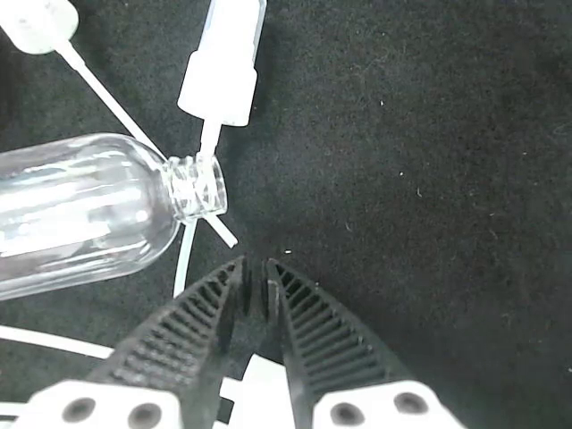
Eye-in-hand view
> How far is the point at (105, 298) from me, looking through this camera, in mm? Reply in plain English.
Relative to the camera, the point at (105, 298) sits at a depth of 160 mm.
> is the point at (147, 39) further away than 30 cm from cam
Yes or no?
no
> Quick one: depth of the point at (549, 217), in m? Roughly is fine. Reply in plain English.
Seen from the camera, the point at (549, 217) lies at a depth of 0.15 m.
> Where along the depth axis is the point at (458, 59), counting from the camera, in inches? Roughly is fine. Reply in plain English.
Seen from the camera, the point at (458, 59) lies at a depth of 6 in.
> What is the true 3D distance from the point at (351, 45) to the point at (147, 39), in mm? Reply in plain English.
From the point at (351, 45) to the point at (147, 39) it is 79 mm.
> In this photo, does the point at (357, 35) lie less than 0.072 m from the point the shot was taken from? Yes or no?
no
